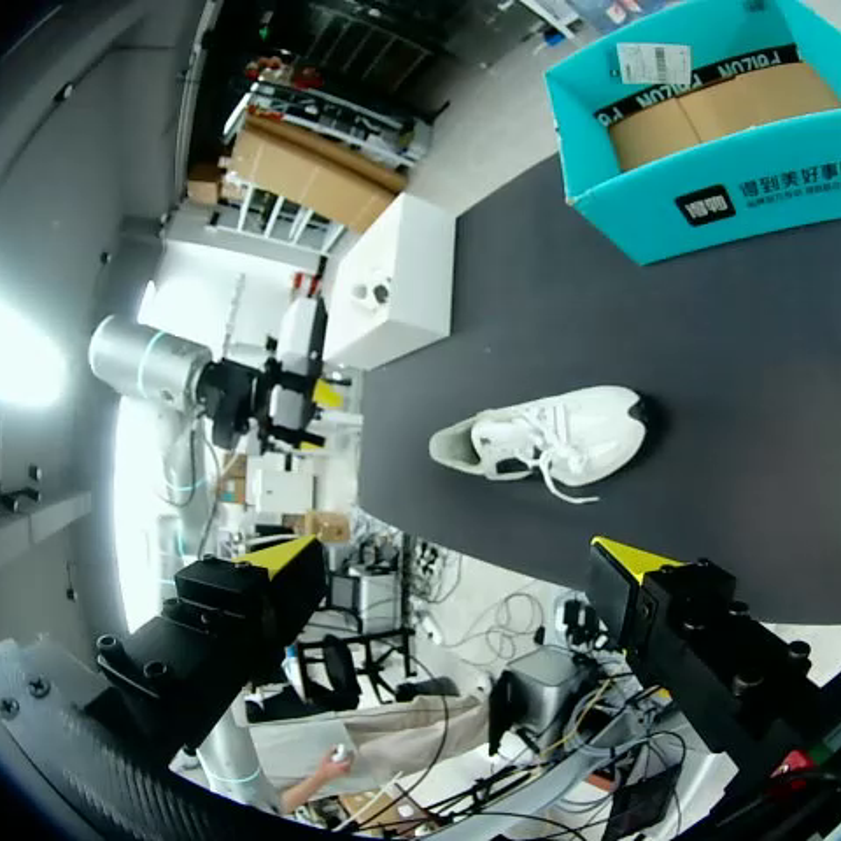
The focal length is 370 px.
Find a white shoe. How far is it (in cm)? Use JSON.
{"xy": [573, 437], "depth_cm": 38.8}
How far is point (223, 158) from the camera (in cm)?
295.5
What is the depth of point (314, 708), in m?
1.63
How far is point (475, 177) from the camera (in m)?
2.19
